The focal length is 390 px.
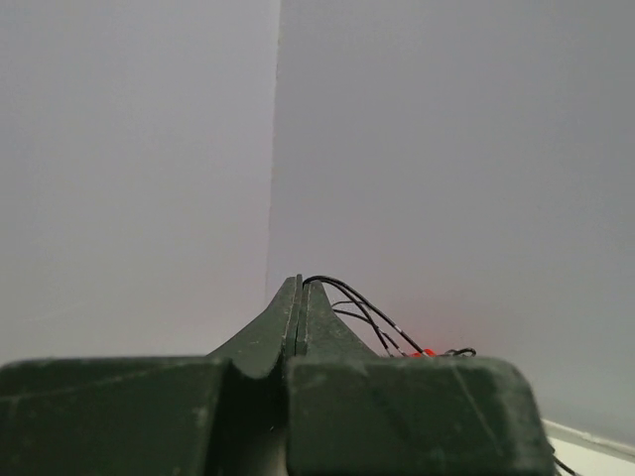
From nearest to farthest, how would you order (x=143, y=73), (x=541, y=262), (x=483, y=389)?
(x=483, y=389) < (x=143, y=73) < (x=541, y=262)

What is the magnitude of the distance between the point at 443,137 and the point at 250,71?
299 mm

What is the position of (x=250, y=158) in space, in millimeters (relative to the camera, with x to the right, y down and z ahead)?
(-107, -130, 592)

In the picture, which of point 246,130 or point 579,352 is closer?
point 246,130

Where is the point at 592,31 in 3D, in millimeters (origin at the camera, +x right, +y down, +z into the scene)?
(349, -272, 493)

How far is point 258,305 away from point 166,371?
739mm

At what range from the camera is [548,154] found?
55.5 cm

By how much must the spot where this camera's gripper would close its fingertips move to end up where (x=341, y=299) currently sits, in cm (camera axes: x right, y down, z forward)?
(4.6, 9.1, 58.9)

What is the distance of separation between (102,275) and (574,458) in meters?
0.735

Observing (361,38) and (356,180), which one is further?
(356,180)

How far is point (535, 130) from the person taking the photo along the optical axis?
0.550 meters

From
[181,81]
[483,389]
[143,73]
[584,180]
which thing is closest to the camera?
[483,389]

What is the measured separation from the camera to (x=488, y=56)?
0.536 m

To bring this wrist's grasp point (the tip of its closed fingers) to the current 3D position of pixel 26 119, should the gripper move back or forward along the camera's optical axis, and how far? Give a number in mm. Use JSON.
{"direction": "forward", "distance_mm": 109}

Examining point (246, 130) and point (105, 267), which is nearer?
point (105, 267)

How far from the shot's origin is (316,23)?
58.6 cm

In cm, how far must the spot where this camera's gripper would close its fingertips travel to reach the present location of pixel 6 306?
25.1

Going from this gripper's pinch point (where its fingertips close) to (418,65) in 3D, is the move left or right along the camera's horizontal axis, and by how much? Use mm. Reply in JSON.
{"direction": "right", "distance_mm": 149}

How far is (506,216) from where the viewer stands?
60.1 cm

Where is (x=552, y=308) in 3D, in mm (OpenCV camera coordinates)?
(377, 106, 627)

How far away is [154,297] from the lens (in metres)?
0.433

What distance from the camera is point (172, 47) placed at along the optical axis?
37.7 centimetres

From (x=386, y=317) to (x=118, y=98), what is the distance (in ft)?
1.795

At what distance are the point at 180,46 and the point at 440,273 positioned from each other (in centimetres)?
50.8

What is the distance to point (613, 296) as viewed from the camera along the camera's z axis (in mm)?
592

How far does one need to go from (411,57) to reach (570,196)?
31.0cm

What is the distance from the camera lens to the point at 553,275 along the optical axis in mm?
608
